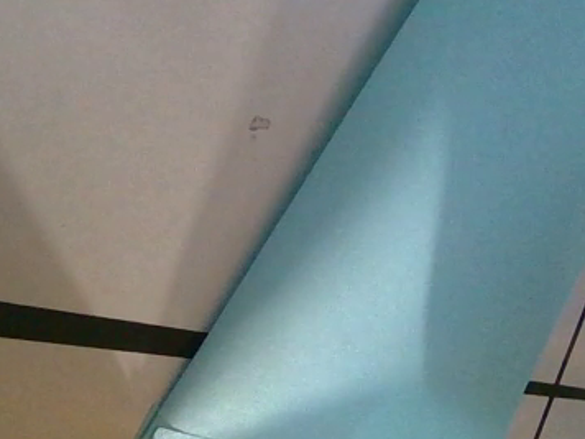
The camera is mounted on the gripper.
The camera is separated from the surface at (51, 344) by 7.3 centimeters.
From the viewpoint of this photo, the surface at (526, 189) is 14.3 centimeters away.
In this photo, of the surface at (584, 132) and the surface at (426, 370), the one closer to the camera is the surface at (426, 370).
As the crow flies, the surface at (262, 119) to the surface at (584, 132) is 9.9 centimeters.
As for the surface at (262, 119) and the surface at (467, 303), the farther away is the surface at (467, 303).
